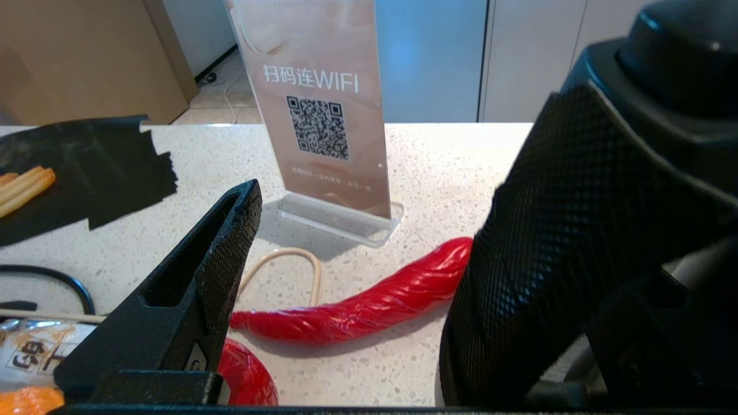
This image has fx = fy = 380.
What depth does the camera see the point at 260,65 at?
It's about 0.249 meters away.
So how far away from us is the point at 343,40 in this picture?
Estimated at 0.207 meters.
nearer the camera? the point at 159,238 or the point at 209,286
The point at 209,286 is closer.
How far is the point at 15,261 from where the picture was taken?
0.301 meters, roughly.
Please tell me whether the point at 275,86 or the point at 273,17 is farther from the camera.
The point at 275,86 is farther.
